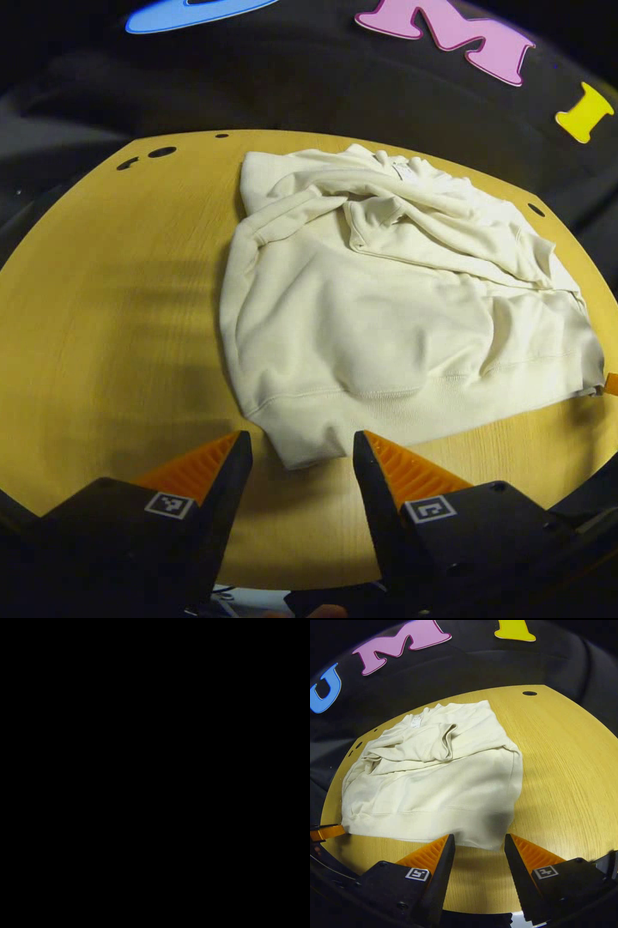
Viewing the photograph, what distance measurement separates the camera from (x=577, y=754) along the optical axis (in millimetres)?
191

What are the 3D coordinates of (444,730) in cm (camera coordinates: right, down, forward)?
(-4.3, -10.4, 27.4)

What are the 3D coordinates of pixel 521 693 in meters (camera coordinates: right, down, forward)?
(0.216, -0.356, 0.405)

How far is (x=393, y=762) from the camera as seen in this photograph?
1.066 ft

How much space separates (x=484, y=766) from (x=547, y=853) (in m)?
0.178

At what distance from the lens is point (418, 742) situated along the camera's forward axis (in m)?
0.292

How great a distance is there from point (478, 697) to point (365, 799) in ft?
1.769

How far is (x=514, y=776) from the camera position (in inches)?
7.92

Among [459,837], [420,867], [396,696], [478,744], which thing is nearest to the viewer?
[420,867]

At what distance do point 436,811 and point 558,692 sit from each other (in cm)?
75.8

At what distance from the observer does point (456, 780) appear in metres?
0.227

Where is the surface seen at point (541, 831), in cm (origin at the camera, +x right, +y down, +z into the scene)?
(10.0, 8.6, 14.2)

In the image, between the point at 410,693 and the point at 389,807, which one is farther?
the point at 410,693

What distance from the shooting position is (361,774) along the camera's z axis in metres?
0.347

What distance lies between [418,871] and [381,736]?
575mm

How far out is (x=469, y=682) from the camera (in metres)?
0.464

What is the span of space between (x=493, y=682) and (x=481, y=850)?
66.7 cm

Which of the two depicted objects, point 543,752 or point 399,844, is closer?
point 399,844

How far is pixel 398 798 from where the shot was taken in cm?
23.3

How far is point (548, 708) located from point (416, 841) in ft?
1.622

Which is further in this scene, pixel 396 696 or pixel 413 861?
pixel 396 696

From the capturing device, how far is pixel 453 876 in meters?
0.135

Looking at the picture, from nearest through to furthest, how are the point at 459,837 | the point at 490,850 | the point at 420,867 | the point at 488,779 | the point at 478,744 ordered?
the point at 420,867
the point at 490,850
the point at 459,837
the point at 488,779
the point at 478,744
